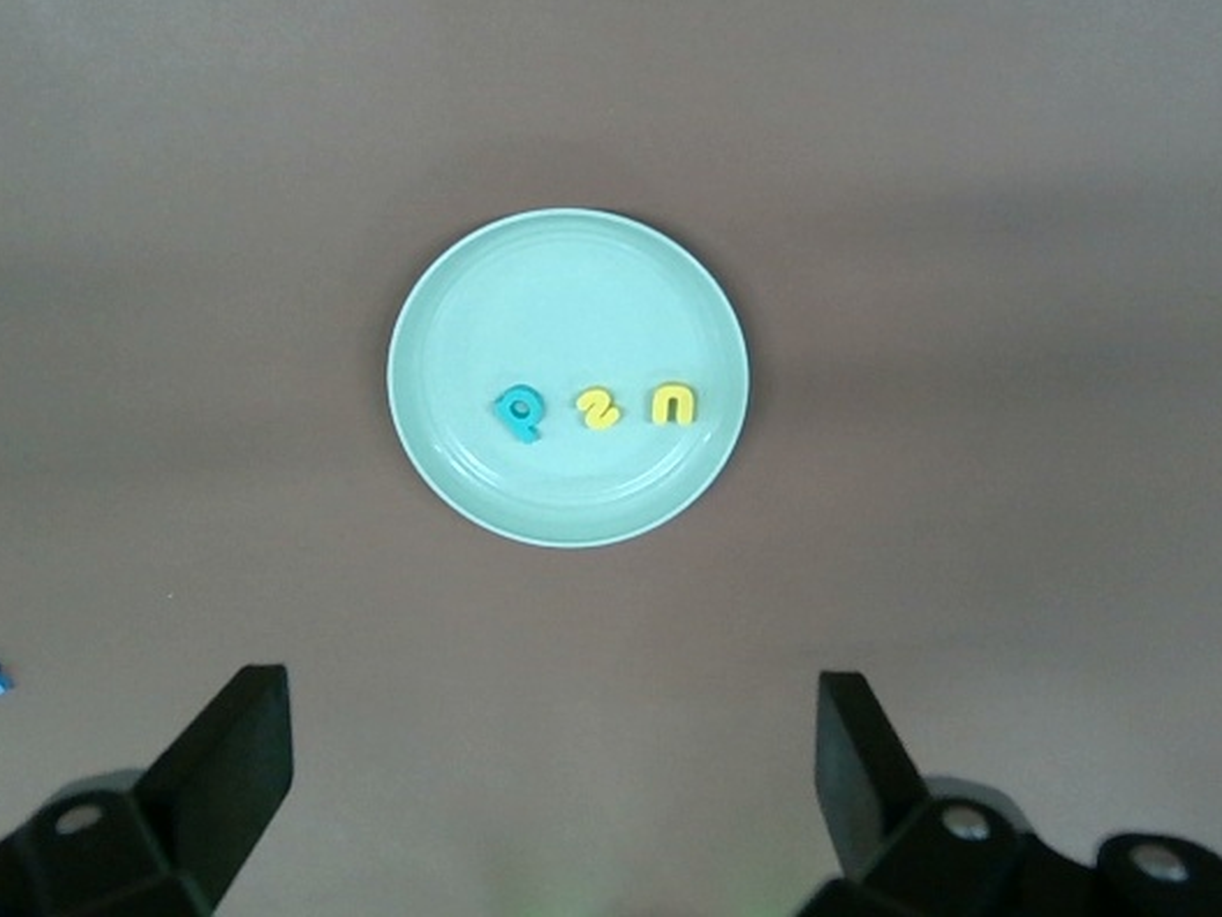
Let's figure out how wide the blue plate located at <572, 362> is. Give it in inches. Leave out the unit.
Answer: 7.8
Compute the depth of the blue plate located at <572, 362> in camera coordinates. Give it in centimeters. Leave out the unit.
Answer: 51.2
